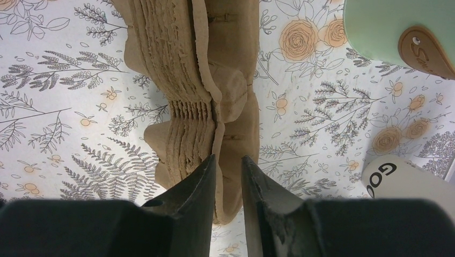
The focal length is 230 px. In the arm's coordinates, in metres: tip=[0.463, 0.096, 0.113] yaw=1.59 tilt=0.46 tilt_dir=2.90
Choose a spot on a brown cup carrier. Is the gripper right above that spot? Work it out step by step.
Brown cup carrier: at (420, 50)
Spot straight below the gripper: (224, 141)
Error right in the picture ≈ 0.135 m
Error up in the picture ≈ 0.062 m
Picture right, in the arm's axes = (cos(yaw), sin(yaw)) = (cos(1.59), sin(1.59)) = (-0.019, 1.000)
Picture up, in the arm's axes = (-sin(yaw), cos(yaw)) = (-1.000, -0.019)
Move = error right × picture right + error up × picture up = 0.135 × (-0.019, 1.000) + 0.062 × (-1.000, -0.019) = (-0.065, 0.134) m
Goal = tip + move = (0.463, 0.096) + (-0.065, 0.134) = (0.398, 0.230) m
Distance to move = √((-0.065)² + 0.134²) = 0.149 m
Lined up (within 0.02 m)? 0.149 ≥ 0.02, so no
